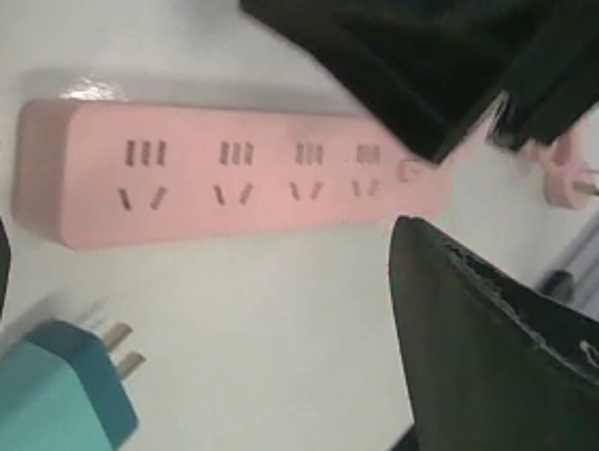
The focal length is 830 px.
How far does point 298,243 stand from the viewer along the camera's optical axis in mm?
370

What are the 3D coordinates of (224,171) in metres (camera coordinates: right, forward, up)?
(-0.026, 0.283, 0.019)

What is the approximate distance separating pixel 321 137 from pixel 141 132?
0.312 ft

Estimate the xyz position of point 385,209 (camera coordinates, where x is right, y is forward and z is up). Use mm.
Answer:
(37, 371, 8)

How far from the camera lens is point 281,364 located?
374mm

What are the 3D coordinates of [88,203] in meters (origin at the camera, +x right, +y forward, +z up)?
(-0.062, 0.239, 0.006)

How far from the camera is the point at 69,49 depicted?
25.7cm

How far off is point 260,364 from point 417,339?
0.236 m

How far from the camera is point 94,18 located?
0.861 ft

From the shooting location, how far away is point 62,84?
25.7 cm

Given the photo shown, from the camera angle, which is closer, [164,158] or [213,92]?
[164,158]

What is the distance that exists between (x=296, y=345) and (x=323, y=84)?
0.117 metres

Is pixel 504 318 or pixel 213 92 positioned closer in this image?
pixel 504 318

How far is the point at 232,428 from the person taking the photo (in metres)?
0.352

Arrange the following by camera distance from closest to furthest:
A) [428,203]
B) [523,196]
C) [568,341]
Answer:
[568,341] → [428,203] → [523,196]

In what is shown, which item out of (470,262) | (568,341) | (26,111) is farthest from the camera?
(26,111)

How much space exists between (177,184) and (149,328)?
0.066m

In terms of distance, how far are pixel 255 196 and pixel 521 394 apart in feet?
0.713

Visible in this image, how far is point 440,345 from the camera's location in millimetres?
117

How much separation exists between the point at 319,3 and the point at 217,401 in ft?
0.582

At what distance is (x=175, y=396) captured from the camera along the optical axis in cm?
32.2

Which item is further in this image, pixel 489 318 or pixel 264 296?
pixel 264 296

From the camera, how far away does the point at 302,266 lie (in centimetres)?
37.5
